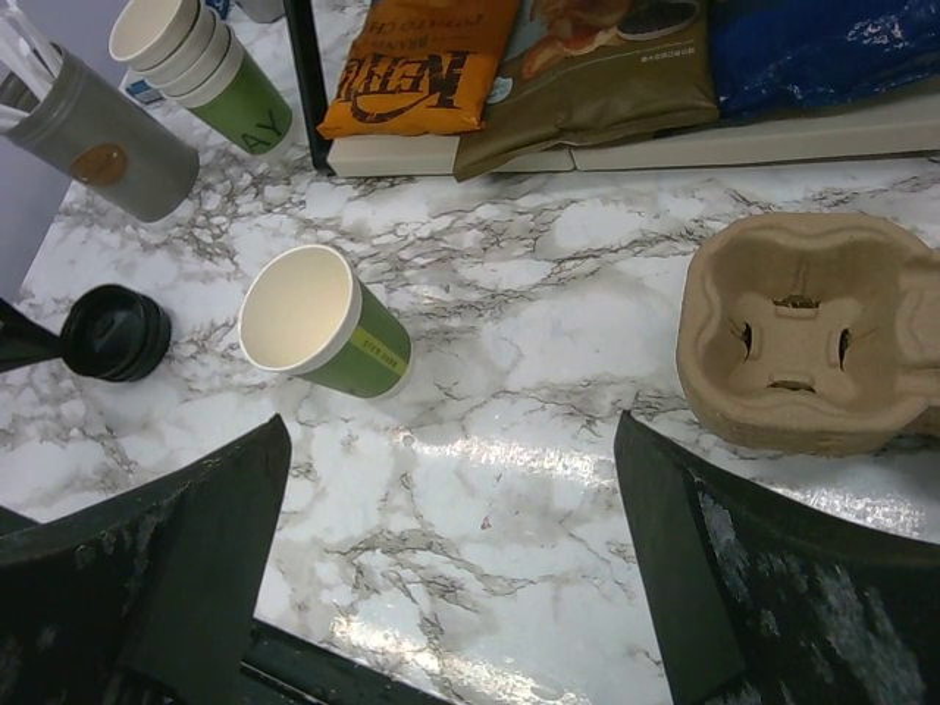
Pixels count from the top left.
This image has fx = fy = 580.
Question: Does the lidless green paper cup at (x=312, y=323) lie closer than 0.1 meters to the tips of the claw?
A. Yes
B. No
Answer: B

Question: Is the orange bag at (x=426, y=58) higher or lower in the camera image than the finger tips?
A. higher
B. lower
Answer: A

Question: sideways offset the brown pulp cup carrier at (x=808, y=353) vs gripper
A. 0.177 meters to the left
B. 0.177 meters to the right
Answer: B

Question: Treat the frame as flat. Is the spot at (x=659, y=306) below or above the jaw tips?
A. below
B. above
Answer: B

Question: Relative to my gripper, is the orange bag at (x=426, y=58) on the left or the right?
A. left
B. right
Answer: A

